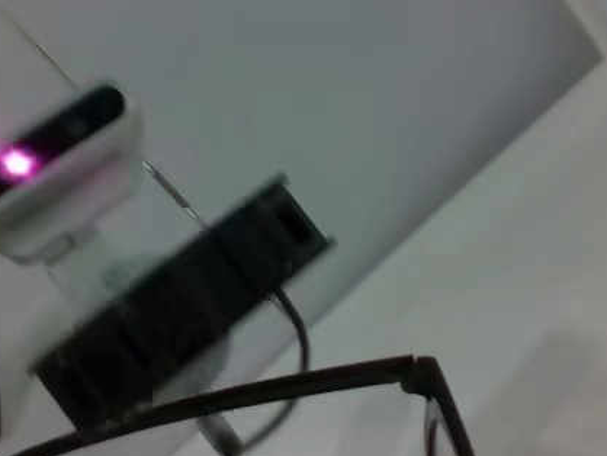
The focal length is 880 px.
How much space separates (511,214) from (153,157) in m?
0.294

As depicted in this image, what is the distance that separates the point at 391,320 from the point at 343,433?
11.2 centimetres

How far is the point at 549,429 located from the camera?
51.5cm

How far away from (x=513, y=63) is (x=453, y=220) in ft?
0.504

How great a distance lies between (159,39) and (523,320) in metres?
0.344

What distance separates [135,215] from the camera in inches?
28.35

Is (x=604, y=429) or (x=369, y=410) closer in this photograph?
(x=604, y=429)

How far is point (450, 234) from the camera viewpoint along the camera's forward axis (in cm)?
76.4

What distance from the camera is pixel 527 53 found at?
2.637 ft

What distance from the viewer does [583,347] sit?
0.549 m

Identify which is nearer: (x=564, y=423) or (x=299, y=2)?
(x=564, y=423)

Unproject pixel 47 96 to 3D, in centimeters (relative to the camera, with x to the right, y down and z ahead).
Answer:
(-19.7, -10.1, 66.6)

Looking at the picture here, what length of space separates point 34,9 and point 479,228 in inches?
15.53

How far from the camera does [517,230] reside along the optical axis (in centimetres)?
70.0

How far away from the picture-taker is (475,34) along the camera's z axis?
781 mm

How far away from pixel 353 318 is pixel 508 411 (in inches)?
9.01

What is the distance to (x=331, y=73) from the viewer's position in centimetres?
74.2

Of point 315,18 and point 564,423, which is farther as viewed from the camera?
point 315,18

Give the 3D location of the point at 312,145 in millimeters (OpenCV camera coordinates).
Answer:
(8, -70, 753)

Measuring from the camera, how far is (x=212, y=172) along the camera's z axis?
2.386 ft

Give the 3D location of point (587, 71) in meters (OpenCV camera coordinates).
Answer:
(0.264, -0.146, 0.840)
